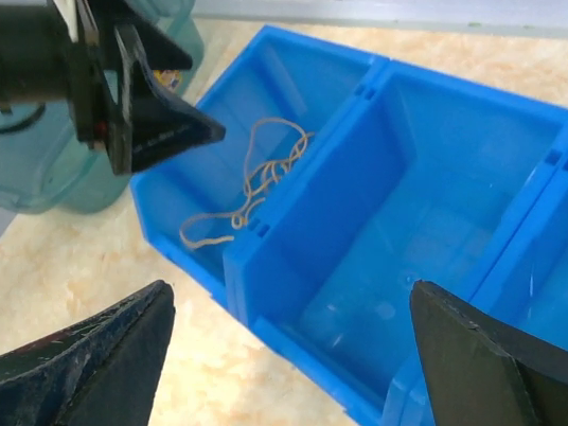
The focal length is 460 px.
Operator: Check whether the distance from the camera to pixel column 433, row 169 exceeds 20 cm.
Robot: Yep
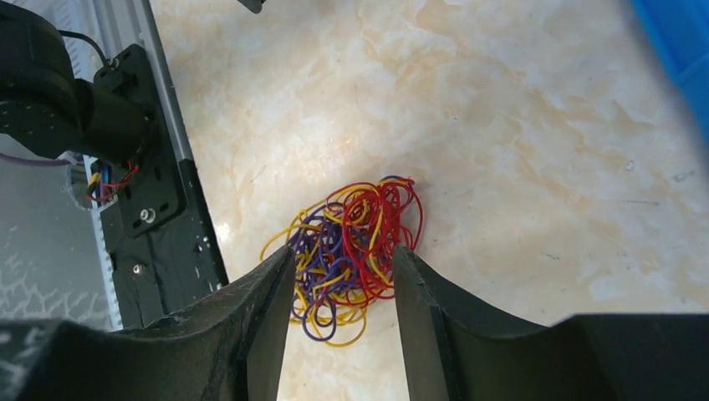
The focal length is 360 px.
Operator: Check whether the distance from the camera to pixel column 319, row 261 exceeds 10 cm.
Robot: Yep
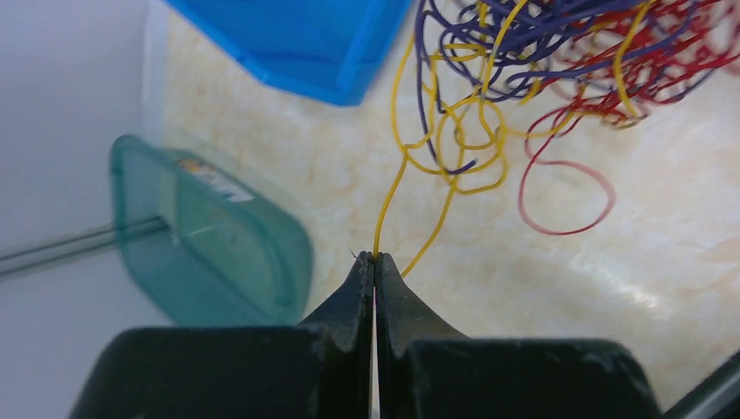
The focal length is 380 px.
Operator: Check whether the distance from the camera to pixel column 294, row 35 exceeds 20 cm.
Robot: Yep
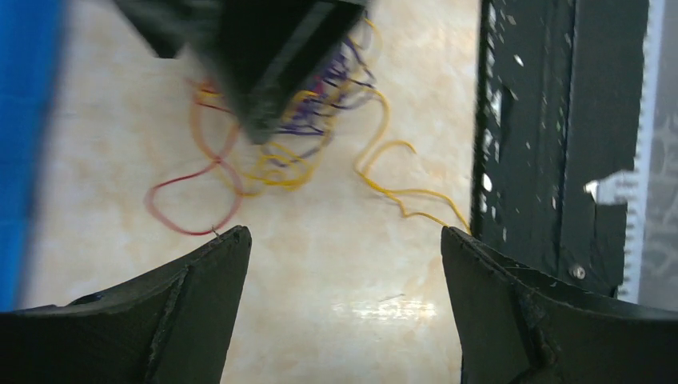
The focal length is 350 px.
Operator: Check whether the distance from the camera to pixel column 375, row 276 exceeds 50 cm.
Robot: Nope
